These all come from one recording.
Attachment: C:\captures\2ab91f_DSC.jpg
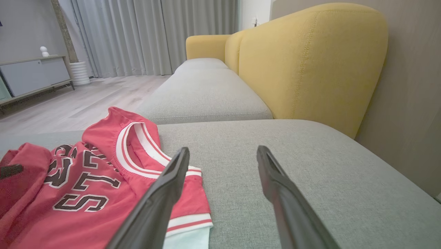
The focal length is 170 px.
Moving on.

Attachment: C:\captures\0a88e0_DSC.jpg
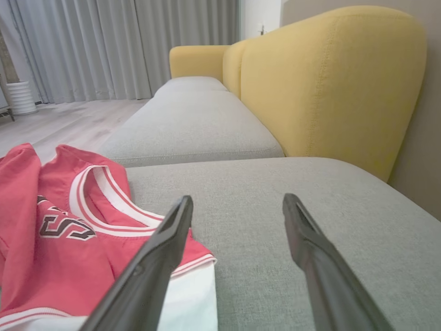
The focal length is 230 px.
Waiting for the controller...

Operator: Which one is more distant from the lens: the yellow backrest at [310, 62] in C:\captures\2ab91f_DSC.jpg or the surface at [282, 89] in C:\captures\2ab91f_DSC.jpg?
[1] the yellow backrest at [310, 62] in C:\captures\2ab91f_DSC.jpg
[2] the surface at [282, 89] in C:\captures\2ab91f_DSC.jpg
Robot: 2
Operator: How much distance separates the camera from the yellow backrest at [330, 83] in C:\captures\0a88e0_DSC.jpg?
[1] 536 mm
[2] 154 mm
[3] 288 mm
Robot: 1
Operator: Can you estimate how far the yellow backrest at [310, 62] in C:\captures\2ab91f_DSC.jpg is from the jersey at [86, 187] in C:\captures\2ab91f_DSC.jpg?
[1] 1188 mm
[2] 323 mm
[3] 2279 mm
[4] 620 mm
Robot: 4
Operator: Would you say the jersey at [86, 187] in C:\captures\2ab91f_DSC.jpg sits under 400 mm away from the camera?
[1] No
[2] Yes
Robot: 2
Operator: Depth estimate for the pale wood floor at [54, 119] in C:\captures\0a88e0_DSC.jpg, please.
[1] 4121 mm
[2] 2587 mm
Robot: 2
